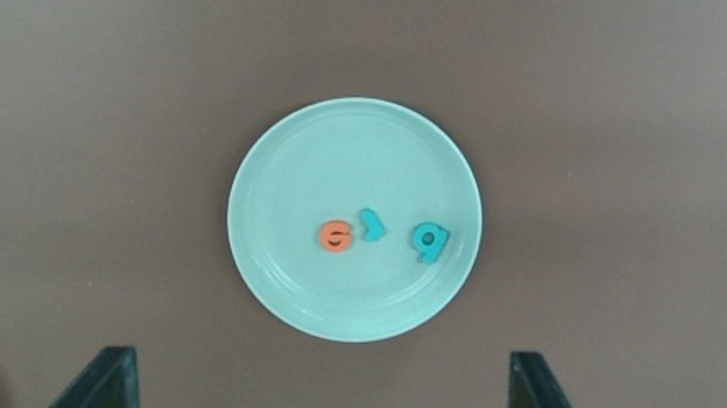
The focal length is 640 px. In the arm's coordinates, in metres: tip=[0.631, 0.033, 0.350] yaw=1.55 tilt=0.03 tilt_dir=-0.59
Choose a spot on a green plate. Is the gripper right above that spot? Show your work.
Green plate: pixel (369, 165)
Going straight down, the gripper lands at: (360, 148)
Offset right in the image ≈ 0.007 m
Offset up in the image ≈ -0.014 m
Image right, in the arm's axes = (cos(yaw), sin(yaw)) = (cos(1.55), sin(1.55)) = (0.021, 1.000)
Image up, in the arm's axes = (-sin(yaw), cos(yaw)) = (-1.000, 0.021)
Move = offset right × image right + offset up × image up = 0.007 × (0.021, 1.000) + (-0.014) × (-1.000, 0.021) = (0.014, 0.007) m
Goal = tip + move = (0.631, 0.033) + (0.014, 0.007) = (0.645, 0.040) m
Distance to move = √(0.014² + 0.007²) = 0.016 m
Lined up (within 0.02 m)? 0.016 < 0.02, so yes
